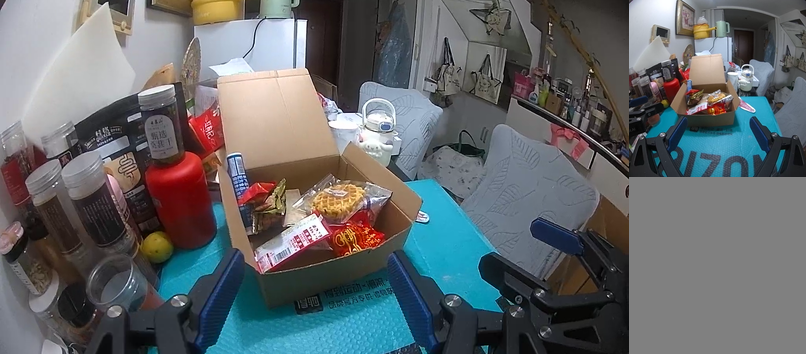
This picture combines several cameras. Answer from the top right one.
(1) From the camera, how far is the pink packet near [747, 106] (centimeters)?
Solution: ~42.9 cm
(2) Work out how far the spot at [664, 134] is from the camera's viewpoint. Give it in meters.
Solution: ~0.066 m
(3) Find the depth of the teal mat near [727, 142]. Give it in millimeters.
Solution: ~263 mm
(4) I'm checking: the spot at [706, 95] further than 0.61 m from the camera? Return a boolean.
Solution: false
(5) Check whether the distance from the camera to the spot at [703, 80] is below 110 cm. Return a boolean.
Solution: true
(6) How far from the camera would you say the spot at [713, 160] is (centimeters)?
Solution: ~20.1 cm
